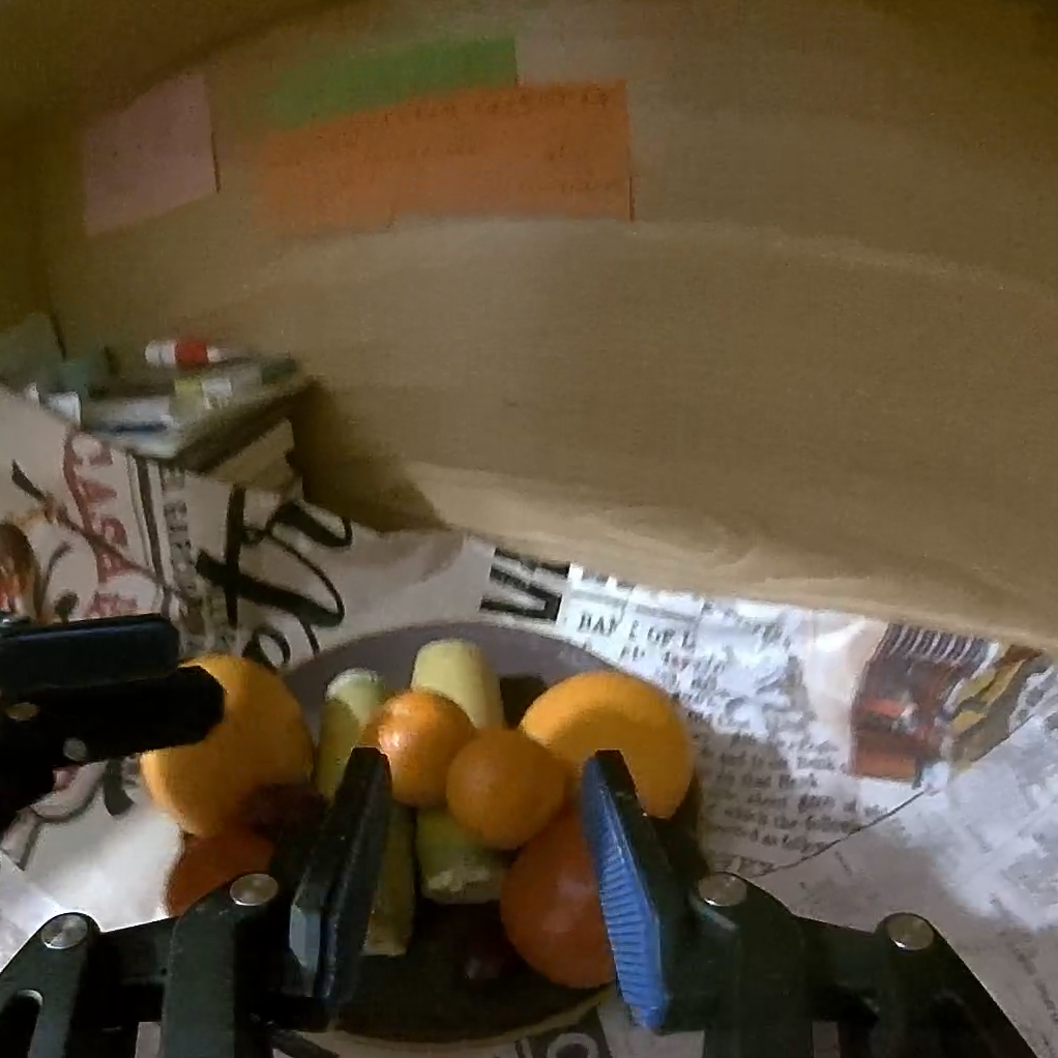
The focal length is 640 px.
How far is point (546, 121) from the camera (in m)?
0.212
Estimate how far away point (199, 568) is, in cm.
30.3
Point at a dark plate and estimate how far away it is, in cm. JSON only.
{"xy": [416, 996], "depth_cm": 16.9}
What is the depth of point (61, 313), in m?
0.398
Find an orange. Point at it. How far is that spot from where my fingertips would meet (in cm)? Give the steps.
Where the fingertips would meet: at (487, 791), depth ~ 12.9 cm
Orange: at (594, 711), depth ~ 20.9 cm
Forward = object depth - fingertip depth = 20.9 - 12.9 = 8.0 cm
Right of the fingertips ~ 3.6 cm
Down from the fingertips ~ -0.4 cm
Distance = sqrt(forward**2 + right**2 + down**2) = sqrt(8.0**2 + 3.6**2 + (-0.4)**2) = 8.8 cm
